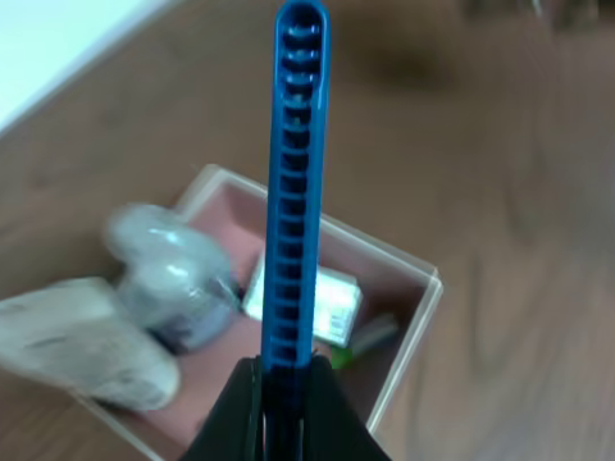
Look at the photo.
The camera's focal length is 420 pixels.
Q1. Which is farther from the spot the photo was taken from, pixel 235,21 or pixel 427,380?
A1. pixel 235,21

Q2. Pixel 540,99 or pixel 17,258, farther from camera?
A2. pixel 540,99

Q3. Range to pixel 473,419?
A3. 32.7 cm

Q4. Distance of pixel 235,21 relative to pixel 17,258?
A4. 38.7 cm

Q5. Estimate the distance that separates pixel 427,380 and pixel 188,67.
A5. 43.1 cm

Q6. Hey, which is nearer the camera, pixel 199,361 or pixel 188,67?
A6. pixel 199,361

